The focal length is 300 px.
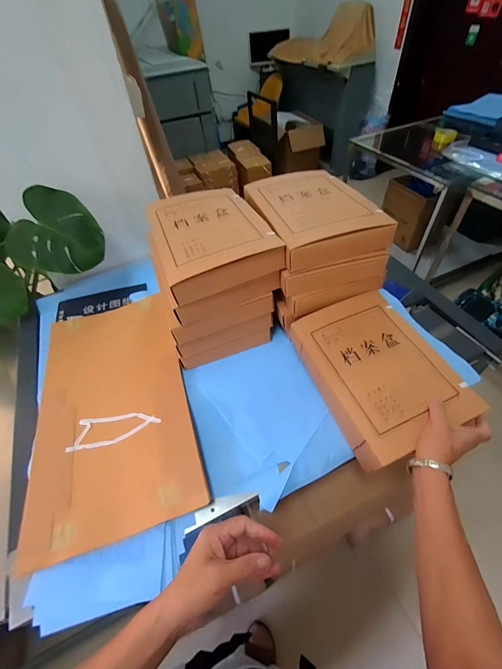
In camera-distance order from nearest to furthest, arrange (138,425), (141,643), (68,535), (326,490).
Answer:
(141,643) → (68,535) → (138,425) → (326,490)

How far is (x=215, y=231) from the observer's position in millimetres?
597

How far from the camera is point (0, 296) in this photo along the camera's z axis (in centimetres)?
82.8

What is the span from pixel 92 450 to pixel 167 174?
1.63 metres

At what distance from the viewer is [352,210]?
0.60 m

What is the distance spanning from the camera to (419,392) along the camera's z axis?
20.87 inches

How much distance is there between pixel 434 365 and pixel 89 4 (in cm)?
101.4

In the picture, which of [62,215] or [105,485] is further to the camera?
[62,215]

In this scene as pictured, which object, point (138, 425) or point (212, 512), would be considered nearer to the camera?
point (212, 512)

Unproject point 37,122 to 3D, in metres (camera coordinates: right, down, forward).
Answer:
(-0.522, -0.519, 0.727)

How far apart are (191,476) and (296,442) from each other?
0.21 metres

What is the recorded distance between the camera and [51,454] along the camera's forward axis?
22.37 inches

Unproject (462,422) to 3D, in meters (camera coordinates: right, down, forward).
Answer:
(0.361, 0.149, 0.506)

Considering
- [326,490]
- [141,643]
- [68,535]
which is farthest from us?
[326,490]

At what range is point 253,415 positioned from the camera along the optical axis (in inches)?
25.40

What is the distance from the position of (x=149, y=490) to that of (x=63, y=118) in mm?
899

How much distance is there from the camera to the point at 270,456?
584mm

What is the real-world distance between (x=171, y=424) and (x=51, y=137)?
78.5 centimetres

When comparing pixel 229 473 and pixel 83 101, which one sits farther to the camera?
pixel 83 101

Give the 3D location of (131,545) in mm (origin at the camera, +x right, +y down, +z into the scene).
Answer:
(-202, 355, 500)

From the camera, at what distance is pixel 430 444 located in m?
0.47

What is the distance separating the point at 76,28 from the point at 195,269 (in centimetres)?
62.6

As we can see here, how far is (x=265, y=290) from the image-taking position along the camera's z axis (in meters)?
0.61
